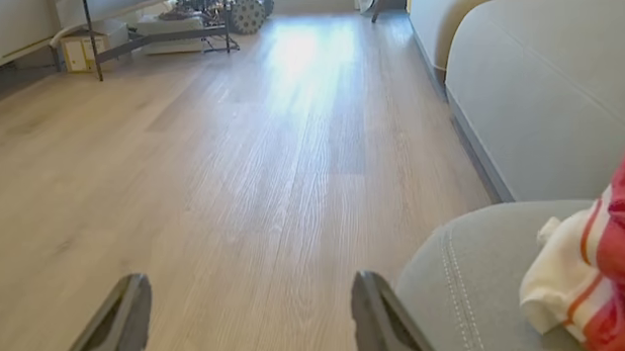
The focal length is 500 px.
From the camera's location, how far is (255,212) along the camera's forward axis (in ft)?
3.680

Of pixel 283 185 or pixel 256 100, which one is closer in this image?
pixel 283 185

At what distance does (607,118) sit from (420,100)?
1.125m

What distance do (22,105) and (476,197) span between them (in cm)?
173.9

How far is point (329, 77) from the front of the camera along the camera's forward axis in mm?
2113

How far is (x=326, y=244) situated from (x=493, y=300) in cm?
66.2

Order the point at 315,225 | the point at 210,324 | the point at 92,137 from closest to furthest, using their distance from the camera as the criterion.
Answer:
the point at 210,324
the point at 315,225
the point at 92,137

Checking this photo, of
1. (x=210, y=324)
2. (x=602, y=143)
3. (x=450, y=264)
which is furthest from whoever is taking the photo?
(x=210, y=324)

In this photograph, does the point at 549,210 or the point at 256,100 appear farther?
the point at 256,100

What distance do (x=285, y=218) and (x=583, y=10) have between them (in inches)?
31.43

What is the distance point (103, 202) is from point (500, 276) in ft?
3.366

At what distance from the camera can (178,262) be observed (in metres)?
0.952

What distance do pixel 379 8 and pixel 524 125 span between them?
8.659 ft

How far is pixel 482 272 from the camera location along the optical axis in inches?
15.16

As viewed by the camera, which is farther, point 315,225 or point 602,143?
point 315,225

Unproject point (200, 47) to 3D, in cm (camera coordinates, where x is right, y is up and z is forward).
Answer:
(-60.8, 69.2, 269.6)

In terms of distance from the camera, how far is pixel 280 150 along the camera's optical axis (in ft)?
4.751

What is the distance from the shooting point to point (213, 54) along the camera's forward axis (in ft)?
8.522

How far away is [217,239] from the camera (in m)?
1.027

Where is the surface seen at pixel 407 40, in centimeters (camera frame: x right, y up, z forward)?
(45.9, 66.7, 263.1)

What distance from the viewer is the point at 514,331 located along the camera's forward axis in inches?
12.76

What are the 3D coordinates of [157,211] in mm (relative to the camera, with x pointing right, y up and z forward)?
(-363, -85, 1133)

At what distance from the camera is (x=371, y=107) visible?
1755 mm
